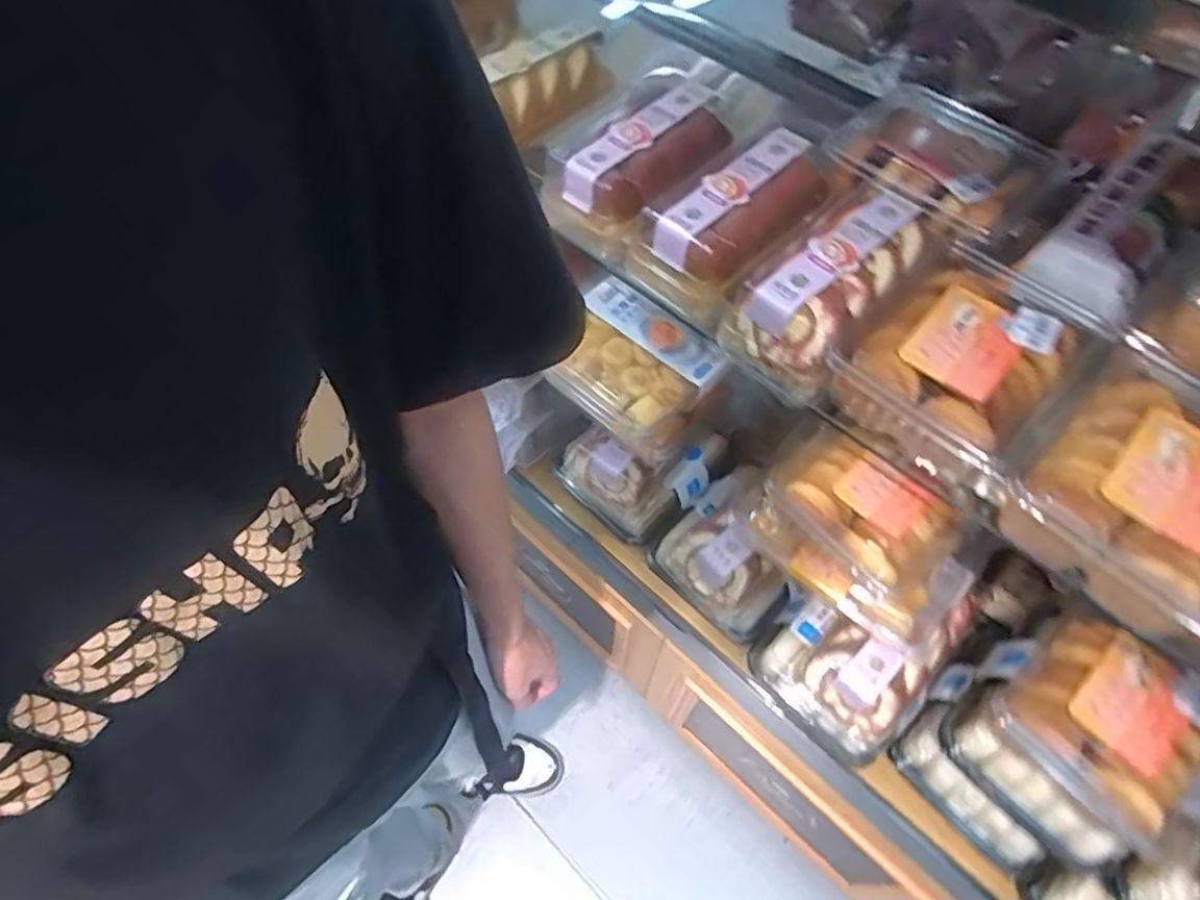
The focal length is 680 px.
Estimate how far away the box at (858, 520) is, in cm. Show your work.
Edges: (768, 471), (952, 597)
Physical span: about 20.5 cm
Apparent span = sqrt((952 - 768)^2 + (597 - 471)^2) = 223 px
Depth = focal length * physical span / apparent span = 680 * 20.5 / 223 = 62.5 cm
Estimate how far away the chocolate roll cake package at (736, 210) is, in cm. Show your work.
Edges: (812, 123), (655, 295)
Physical span: about 21.6 cm
Apparent span = sqrt((812 - 655)^2 + (295 - 123)^2) = 233 px
Depth = focal length * physical span / apparent span = 680 * 21.6 / 233 = 63.0 cm
